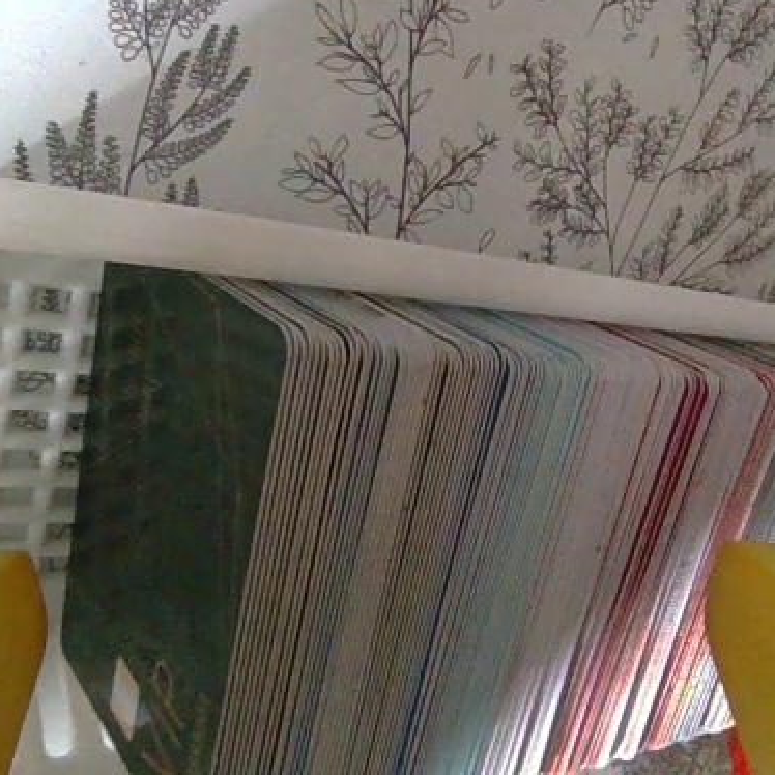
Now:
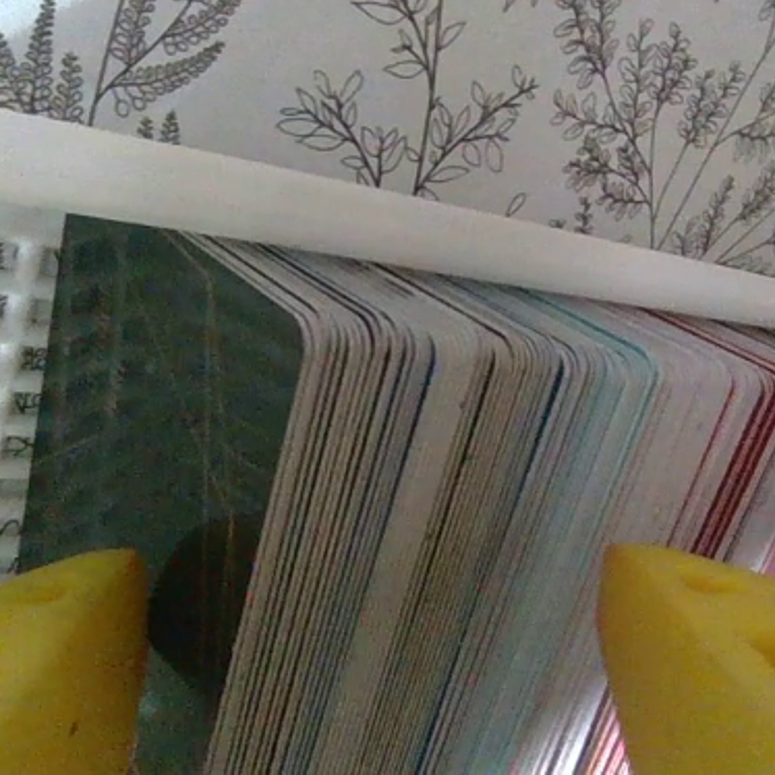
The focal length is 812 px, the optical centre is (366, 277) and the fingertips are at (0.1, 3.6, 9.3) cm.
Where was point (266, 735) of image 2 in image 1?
[280, 676]
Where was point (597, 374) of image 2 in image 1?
[538, 374]
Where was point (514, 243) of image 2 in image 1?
[471, 271]
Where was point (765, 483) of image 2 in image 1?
[701, 466]
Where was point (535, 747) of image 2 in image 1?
[516, 699]
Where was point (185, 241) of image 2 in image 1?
[203, 280]
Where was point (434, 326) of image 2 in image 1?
[398, 339]
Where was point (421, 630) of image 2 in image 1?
[406, 588]
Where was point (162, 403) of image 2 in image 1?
[185, 419]
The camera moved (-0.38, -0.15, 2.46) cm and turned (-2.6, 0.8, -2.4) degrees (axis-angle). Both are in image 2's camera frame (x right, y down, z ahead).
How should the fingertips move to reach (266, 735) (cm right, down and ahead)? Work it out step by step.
Match in image 1: (280, 676)
Lens distortion: small
With the camera's turn undone = (280, 676) rotated by (2.6, -0.8, 2.4) degrees = (255, 628)
Disparity in y = 628 - 735 = -107 px
Pixels from centre = 628 - 277 = 351 px
Depth = (focal length · move down - pixels from centre · move ahead) / disparity = (812 · (-0.15) - 351 · 2.46) / (-107) = (-121.8 - 863.46) / (-107) = -985.26 / (-107) = 9.2 cm
Right of the camera = (x - centre x) · depth / focal length = (266 - 366) · 9.2 / 812 = -1.1 cm
Down from the camera = (y - centre y) · depth / focal length = (735 - 277) · 9.2 / 812 = 5.2 cm
Offset = (right, down, depth) - fingertips = (-1.1, 5.2, 9.2) - (0.1, 3.6, 9.3) = (-1.2, 1.6, -0.1) cm
Between the fingers? maybe
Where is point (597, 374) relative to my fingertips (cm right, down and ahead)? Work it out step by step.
Match in image 1: (538, 374)
Lens distortion: small
With the camera's turn undone = (538, 374) rotated by (2.6, -0.8, 2.4) degrees = (522, 343)
Disparity in x = 522 - 597 = -75 px
Pixels from centre = 522 - 366 = 156 px
Depth = (focal length · move right - pixels from centre · move ahead) / disparity = (812 · (-0.38) - 156 · 2.46) / (-75) = (-308.56 - 383.76) / (-75) = -692.32 / (-75) = 9.2 cm
Right of the camera = (x - centre x) · depth / focal length = (597 - 366) · 9.2 / 812 = 2.6 cm
Down from the camera = (y - centre y) · depth / focal length = (374 - 277) · 9.2 / 812 = 1.1 cm
Offset = (right, down, depth) - fingertips = (2.6, 1.1, 9.2) - (0.1, 3.6, 9.3) = (2.5, -2.5, -0.1) cm
Between the fingers? no
